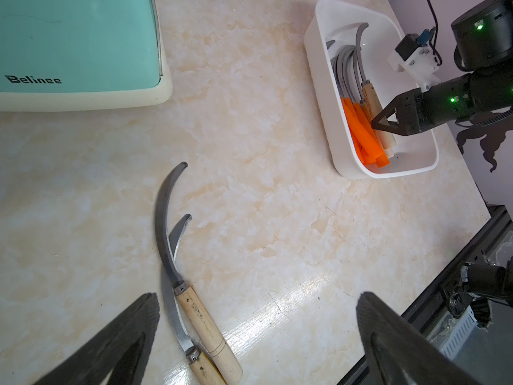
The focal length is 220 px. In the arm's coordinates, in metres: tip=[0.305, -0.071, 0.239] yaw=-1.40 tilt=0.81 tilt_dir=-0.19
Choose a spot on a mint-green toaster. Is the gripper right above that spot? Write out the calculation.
Mint-green toaster: at (36, 55)
Going straight down, the gripper lands at: (200, 267)
Offset right in the picture ≈ -0.174 m
Offset up in the picture ≈ 0.189 m
Picture right, in the arm's axes = (cos(yaw), sin(yaw)) = (cos(-1.40), sin(-1.40)) = (0.170, -0.985)
Picture up, in the arm's axes = (-sin(yaw), cos(yaw)) = (0.985, 0.170)
Move = offset right × picture right + offset up × picture up = -0.174 × (0.170, -0.985) + 0.189 × (0.985, 0.170) = (0.157, 0.204) m
Target = tip + move = (0.305, -0.071) + (0.157, 0.204) = (0.462, 0.133) m
Length of the move = √(0.157² + 0.204²) = 0.257 m
Lined up (within 0.02 m)? 0.257 ≥ 0.02, so no
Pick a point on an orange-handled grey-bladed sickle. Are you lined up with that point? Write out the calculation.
Orange-handled grey-bladed sickle: at (219, 350)
Going straight down, the gripper lands at: (200, 267)
Offset right in the picture ≈ 0.028 m
Offset up in the picture ≈ -0.092 m
Picture right, in the arm's axes = (cos(yaw), sin(yaw)) = (cos(-1.40), sin(-1.40)) = (0.170, -0.985)
Picture up, in the arm's axes = (-sin(yaw), cos(yaw)) = (0.985, 0.170)
Move = offset right × picture right + offset up × picture up = 0.028 × (0.170, -0.985) + (-0.092) × (0.985, 0.170) = (-0.086, -0.043) m
Target = tip + move = (0.305, -0.071) + (-0.086, -0.043) = (0.219, -0.114) m
Length of the move = √((-0.086)² + (-0.043)²) = 0.096 m
Lined up (within 0.02 m)? 0.096 ≥ 0.02, so no
